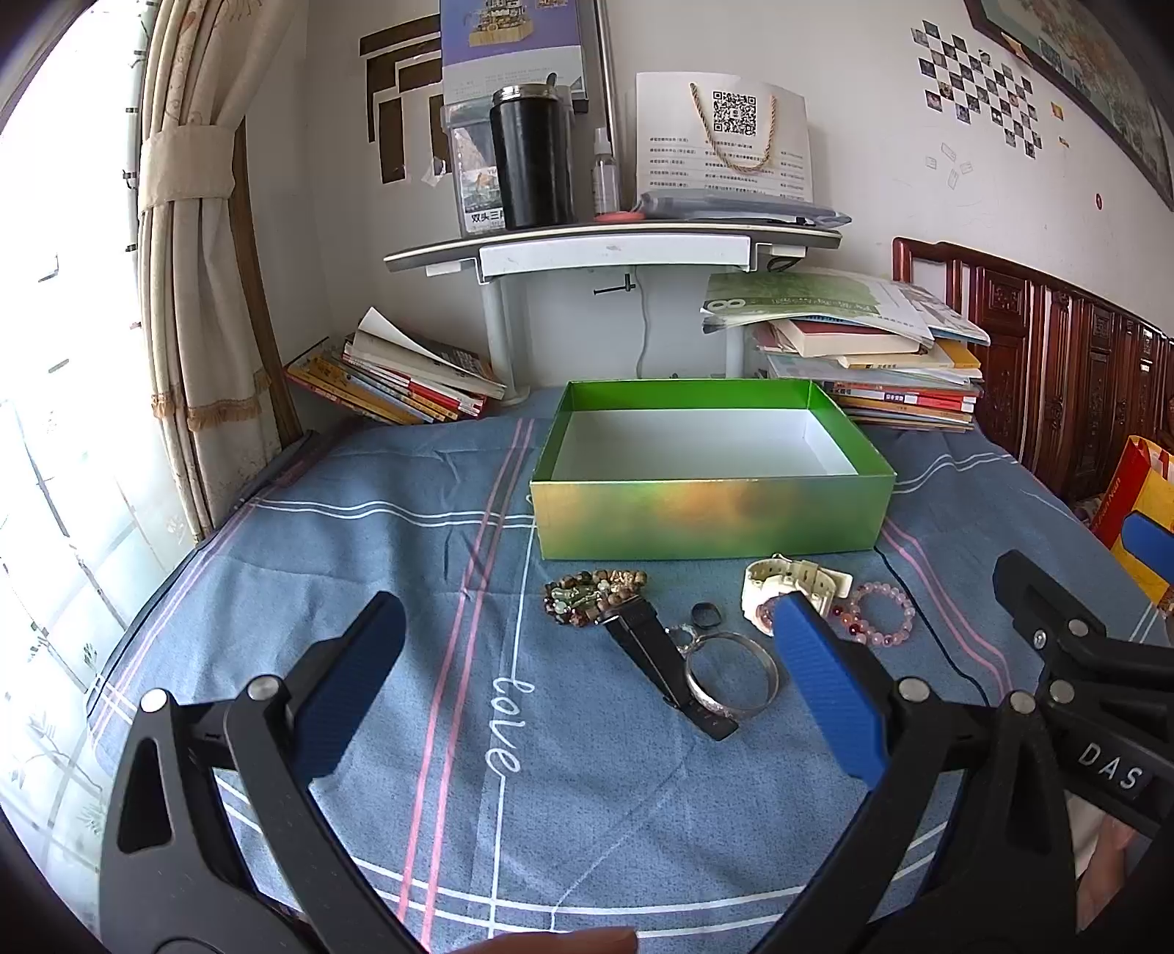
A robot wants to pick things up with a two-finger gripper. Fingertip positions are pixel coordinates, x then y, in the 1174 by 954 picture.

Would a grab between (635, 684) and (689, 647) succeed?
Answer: Yes

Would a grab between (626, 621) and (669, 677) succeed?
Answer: No

